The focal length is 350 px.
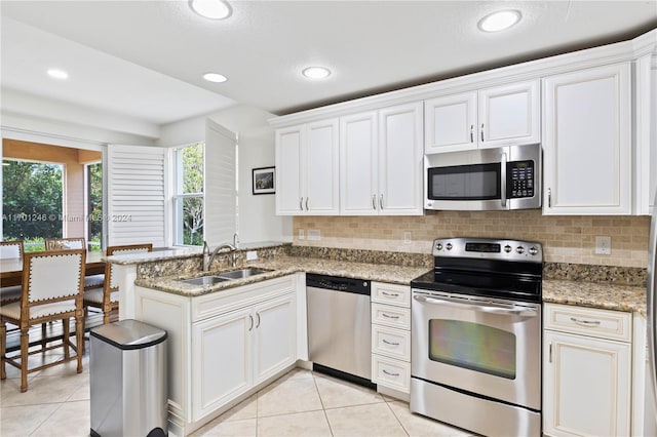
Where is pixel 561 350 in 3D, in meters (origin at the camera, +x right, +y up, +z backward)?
(1.26, -0.72, -1.91)

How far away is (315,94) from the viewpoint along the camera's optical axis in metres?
3.04

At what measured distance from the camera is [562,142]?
2166mm

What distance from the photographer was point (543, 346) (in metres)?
1.95

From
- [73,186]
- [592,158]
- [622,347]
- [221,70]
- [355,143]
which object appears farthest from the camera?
[73,186]

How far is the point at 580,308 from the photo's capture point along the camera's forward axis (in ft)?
6.10

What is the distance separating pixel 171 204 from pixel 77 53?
2.49m

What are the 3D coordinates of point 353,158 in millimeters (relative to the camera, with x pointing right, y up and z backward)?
(215, 513, -3008)

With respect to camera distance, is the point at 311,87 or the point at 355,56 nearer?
the point at 355,56

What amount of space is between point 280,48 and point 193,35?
51cm

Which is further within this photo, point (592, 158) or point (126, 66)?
point (126, 66)

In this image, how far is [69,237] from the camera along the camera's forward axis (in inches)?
181

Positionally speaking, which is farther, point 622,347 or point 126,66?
point 126,66

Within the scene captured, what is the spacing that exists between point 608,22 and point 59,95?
4.98 meters

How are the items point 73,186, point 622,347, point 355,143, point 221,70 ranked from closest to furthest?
point 622,347 < point 221,70 < point 355,143 < point 73,186

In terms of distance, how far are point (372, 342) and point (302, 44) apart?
81.7 inches

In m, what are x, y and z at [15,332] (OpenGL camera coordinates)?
(-3.32, -1.21, -3.73)

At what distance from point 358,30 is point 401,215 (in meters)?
1.50

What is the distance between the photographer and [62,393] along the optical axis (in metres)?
2.60

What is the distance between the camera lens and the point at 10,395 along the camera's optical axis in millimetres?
2561

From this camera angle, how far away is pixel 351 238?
3365mm

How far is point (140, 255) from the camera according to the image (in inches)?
100.0

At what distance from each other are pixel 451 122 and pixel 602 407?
1.90 m
